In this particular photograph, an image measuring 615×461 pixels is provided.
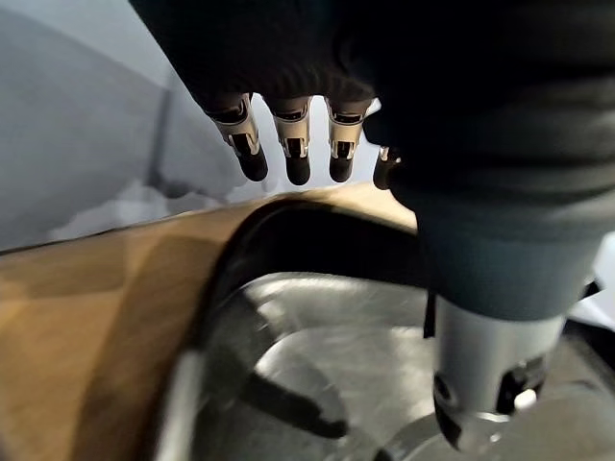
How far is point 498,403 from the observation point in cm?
6.8

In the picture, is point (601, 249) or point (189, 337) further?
point (189, 337)

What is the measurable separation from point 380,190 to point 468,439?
0.099 m

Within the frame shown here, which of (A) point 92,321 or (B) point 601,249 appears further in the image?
(A) point 92,321

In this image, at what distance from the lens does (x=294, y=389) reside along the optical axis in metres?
0.100

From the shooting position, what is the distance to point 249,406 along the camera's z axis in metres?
0.089

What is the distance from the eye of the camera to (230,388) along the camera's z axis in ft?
0.286

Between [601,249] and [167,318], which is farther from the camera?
[167,318]

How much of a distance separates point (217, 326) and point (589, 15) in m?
0.094

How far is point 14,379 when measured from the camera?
2.37 inches

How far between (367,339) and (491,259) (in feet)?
0.244

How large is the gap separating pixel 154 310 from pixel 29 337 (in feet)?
0.081

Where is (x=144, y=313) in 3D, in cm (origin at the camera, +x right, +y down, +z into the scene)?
(-4.2, 1.7, 7.5)

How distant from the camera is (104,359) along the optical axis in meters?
0.066

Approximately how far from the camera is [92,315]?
2.80 inches

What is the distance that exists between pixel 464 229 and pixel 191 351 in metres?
0.065

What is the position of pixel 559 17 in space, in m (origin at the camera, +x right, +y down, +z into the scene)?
(0.026, -0.024, 0.031)

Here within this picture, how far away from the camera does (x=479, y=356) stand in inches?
2.42

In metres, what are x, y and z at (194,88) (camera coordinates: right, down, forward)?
(-0.030, -0.039, 0.074)

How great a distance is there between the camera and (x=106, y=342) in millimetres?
68

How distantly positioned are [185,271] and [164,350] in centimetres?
3.1
